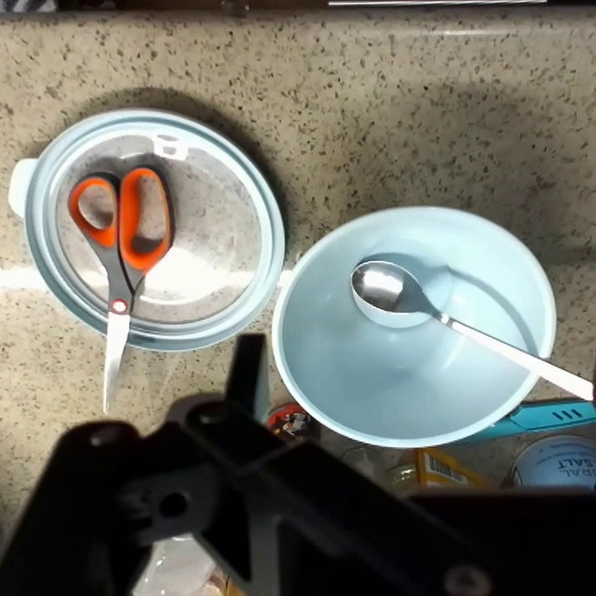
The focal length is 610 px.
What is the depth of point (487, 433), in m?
0.522
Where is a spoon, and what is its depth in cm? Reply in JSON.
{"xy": [386, 286], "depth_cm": 45.0}
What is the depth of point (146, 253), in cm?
44.8
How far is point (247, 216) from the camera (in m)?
0.444
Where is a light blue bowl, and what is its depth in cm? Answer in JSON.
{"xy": [404, 386], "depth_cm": 46.0}
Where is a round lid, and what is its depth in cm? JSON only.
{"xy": [205, 290], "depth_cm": 47.4}
